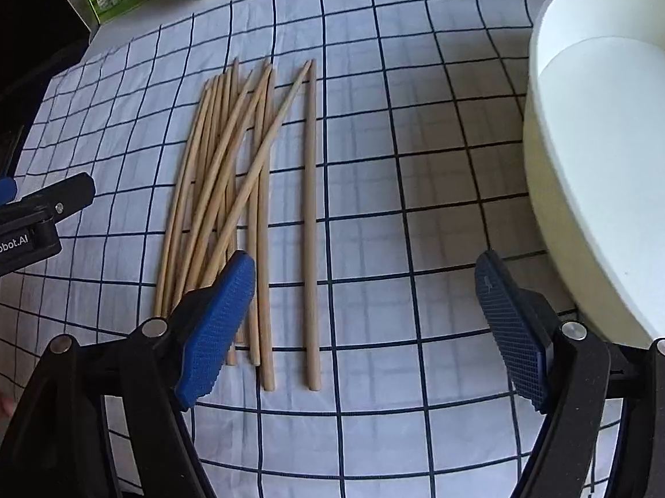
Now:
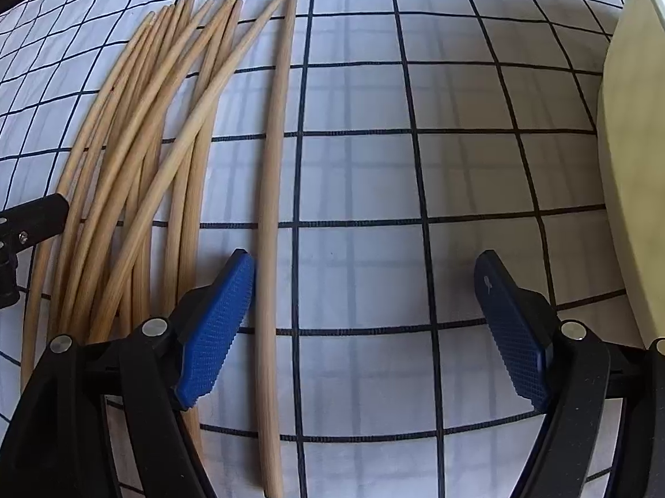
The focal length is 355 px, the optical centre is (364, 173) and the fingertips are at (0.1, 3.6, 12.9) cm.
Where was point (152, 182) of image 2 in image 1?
[235, 202]
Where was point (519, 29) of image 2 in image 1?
[475, 68]
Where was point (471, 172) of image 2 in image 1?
[436, 183]
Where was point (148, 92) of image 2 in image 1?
[222, 143]
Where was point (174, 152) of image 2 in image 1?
[246, 183]
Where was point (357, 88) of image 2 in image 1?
[359, 130]
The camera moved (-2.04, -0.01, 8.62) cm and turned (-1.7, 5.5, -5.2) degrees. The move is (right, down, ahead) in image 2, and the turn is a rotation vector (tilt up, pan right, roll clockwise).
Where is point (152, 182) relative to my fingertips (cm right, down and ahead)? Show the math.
Same point in image 1: (235, 202)
Lens distortion: too large to triangulate
Depth by eye: about 12.3 cm
Right of the camera: about -8.5 cm
Down from the camera: about 0.4 cm
From the fingertips = (right, down, depth) - fingertips = (-8.5, 0.4, 12.3) - (0.1, 3.6, 12.9) = (-8.6, -3.2, -0.6) cm
Would closing now pinch that exact spot? no
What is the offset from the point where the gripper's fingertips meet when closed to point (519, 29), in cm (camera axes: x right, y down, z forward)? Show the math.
Same point in image 1: (475, 68)
Lens distortion: too large to triangulate
Depth by eye: about 17.6 cm
Right of the camera: about 8.8 cm
Down from the camera: about -8.2 cm
From the fingertips = (right, down, depth) - fingertips = (8.8, -8.2, 17.6) - (0.1, 3.6, 12.9) = (8.7, -11.8, 4.7) cm
Would closing now pinch that exact spot? no
